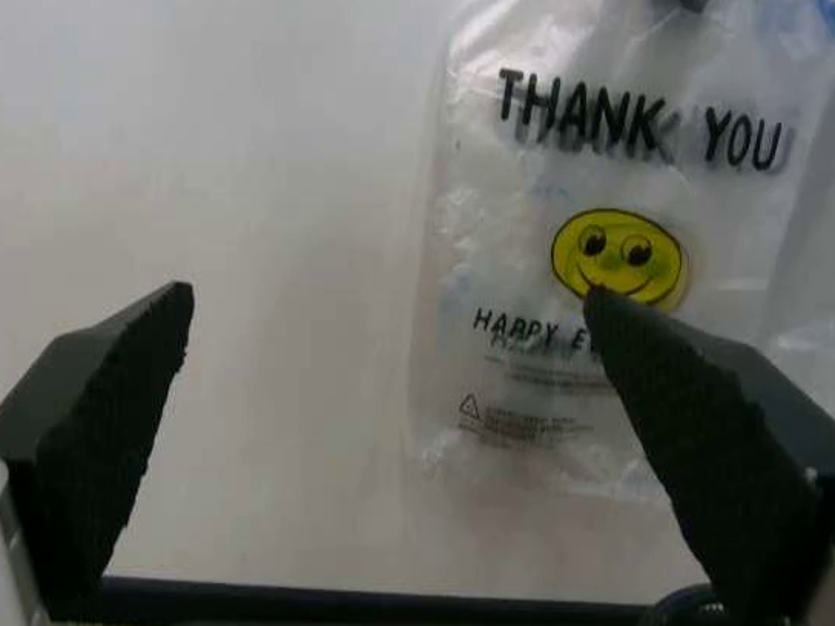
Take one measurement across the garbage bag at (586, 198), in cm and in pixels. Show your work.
Physical size ≈ 30.5 cm
Opposite edges: (430, 183), (793, 219)
Apparent size = √((793 − 430)² + (219 − 183)²) = 365 px
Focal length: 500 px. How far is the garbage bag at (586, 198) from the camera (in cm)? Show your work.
Distance = focal length × physical size / apparent size = 500 × 30.5 / 365 = 41.8 cm
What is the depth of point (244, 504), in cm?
53.3
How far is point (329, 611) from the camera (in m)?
0.560
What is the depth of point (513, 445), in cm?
45.3
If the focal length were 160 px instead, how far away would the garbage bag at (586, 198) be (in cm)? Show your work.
Distance = focal length × physical size / apparent size = 160 × 30.5 / 365 = 13.4 cm
